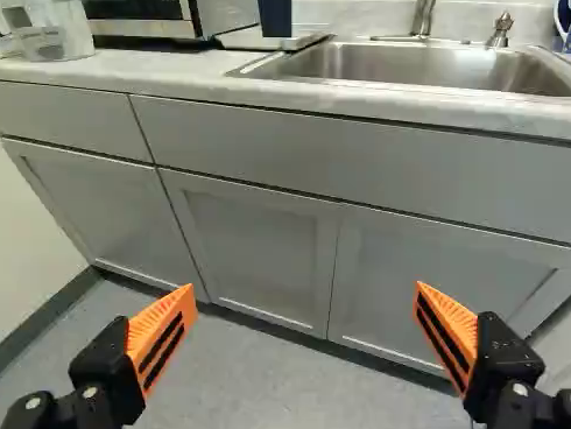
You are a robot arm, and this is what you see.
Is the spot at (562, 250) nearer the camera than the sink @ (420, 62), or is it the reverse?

the spot at (562, 250)

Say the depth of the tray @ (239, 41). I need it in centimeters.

70.3 centimeters

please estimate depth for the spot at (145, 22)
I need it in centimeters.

67.6 centimeters

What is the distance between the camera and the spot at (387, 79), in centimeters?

78.2 centimeters

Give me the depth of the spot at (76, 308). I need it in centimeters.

110.1 centimeters

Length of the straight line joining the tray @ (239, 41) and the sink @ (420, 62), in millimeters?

467 millimeters

